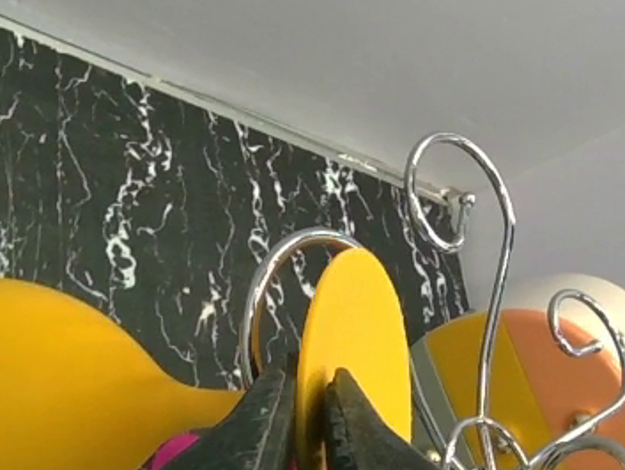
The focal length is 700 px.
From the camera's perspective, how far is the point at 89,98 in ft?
1.922

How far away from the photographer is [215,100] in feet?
2.306

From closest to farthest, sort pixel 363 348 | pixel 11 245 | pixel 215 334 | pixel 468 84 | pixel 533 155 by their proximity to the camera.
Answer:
pixel 363 348 → pixel 11 245 → pixel 215 334 → pixel 468 84 → pixel 533 155

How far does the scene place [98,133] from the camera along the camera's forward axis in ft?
1.895

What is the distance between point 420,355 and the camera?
25.55 inches

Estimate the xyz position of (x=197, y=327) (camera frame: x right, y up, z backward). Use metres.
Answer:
(-0.096, -0.077, -0.575)

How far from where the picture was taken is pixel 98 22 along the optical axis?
0.600m

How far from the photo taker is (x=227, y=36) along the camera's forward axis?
0.651 m

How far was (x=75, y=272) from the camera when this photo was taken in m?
0.510

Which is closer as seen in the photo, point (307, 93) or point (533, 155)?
point (307, 93)

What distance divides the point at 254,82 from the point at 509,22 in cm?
26.1

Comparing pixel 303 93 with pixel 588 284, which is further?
pixel 303 93

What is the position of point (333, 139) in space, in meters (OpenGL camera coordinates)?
(0.025, 0.111, -0.826)

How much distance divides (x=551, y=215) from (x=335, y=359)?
86.4 centimetres

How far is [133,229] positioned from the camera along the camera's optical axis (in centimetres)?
56.5

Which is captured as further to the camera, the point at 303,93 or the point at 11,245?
the point at 303,93

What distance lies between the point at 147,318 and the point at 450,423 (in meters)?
0.294

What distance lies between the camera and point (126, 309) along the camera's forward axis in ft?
1.743

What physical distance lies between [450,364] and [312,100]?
1.049 ft

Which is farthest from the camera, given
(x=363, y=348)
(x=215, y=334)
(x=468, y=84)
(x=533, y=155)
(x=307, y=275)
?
(x=533, y=155)

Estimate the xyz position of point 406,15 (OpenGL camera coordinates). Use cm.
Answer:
(8.8, 20.6, -66.7)

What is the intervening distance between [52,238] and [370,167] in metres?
0.459

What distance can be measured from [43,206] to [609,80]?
638mm
